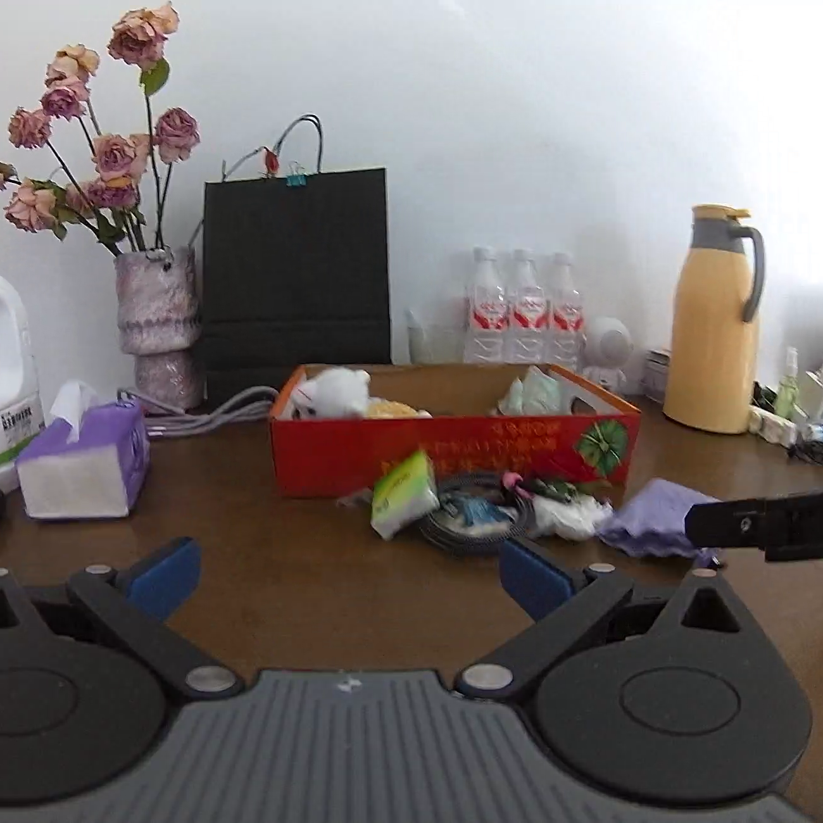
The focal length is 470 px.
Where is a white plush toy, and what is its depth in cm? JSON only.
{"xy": [340, 392], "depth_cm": 36.6}
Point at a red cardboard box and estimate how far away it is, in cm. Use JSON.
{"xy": [322, 458], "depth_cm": 37.8}
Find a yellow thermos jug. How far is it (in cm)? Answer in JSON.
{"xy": [713, 358], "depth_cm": 48.4}
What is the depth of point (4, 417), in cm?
37.9
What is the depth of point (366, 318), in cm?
59.1
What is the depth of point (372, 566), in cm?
29.8
